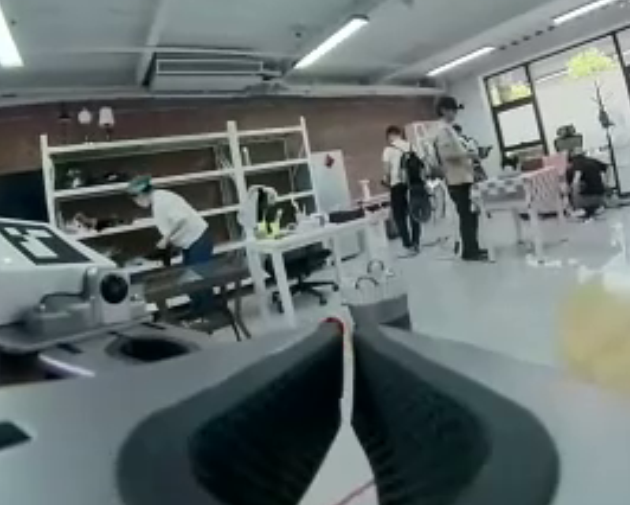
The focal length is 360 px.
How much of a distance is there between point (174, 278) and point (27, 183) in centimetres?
290.1

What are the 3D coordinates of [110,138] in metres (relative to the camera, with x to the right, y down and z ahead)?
(-2.335, -1.164, 3.642)

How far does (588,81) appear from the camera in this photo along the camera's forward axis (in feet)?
13.247

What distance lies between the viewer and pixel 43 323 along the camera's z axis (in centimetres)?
16.8

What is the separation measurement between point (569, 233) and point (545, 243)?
0.372m

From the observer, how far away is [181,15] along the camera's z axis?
2875mm

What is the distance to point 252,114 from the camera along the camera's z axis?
4.656 metres

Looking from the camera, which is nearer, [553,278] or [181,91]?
[553,278]

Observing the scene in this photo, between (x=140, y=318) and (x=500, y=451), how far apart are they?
21.4 centimetres

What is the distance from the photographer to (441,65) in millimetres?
4532

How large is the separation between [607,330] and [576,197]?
4.615 metres

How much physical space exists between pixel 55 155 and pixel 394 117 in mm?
4888

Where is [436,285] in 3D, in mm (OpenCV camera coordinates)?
(1147, 344, 3375)

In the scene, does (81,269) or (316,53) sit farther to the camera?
(316,53)

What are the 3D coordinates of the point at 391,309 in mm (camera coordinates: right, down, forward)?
(494, 380, 2364)

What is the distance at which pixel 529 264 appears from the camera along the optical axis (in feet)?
10.325

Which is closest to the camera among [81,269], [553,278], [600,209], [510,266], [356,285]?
[81,269]

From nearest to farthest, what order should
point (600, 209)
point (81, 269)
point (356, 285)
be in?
point (81, 269)
point (356, 285)
point (600, 209)

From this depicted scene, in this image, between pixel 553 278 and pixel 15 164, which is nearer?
pixel 553 278

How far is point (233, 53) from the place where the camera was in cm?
376.7

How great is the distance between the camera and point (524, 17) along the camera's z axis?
11.419 ft

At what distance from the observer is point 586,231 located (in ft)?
11.325

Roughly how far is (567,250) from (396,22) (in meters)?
3.298
